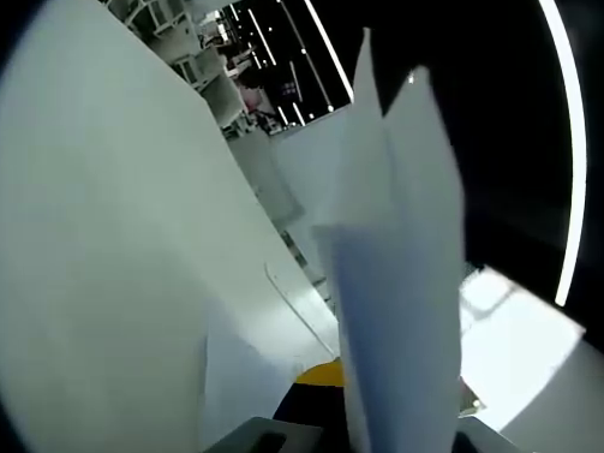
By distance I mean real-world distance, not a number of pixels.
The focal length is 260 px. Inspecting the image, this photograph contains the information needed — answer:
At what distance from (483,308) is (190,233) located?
3.21 meters

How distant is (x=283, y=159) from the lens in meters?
1.22

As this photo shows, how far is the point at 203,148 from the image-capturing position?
0.47 m

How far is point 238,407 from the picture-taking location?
13.1 cm

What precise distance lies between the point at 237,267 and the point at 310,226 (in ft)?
3.60

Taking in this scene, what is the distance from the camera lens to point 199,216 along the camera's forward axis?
28.3 cm

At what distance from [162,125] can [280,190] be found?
0.84 metres

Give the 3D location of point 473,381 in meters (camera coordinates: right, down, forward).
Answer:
(1.604, 1.536, 1.706)

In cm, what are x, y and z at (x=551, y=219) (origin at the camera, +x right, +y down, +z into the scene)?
(244.7, -12.8, 160.1)

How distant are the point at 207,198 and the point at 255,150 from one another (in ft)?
2.56

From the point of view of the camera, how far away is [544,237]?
5.767 ft

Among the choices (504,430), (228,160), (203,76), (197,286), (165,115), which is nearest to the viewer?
(197,286)

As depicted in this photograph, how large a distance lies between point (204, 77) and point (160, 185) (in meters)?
3.41

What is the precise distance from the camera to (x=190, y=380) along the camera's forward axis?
114 mm

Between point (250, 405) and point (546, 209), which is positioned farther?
point (546, 209)

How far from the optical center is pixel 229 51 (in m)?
2.92

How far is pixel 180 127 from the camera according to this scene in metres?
0.36

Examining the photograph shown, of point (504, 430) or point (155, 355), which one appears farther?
point (504, 430)

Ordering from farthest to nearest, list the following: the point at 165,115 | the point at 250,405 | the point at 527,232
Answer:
the point at 527,232 > the point at 165,115 > the point at 250,405

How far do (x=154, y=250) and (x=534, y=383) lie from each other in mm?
2849

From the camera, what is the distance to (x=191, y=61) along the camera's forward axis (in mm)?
2575

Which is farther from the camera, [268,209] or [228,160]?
[268,209]

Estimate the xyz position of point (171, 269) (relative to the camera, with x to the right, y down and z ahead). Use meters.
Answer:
(-0.099, 0.029, 0.169)
